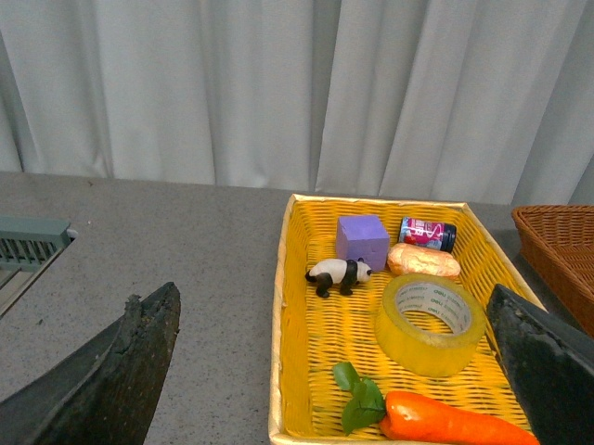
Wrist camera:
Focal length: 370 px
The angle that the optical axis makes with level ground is 34 deg.
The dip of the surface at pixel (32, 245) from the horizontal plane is 89 deg.
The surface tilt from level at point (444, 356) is 89 deg.
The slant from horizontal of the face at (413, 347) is 89 deg.
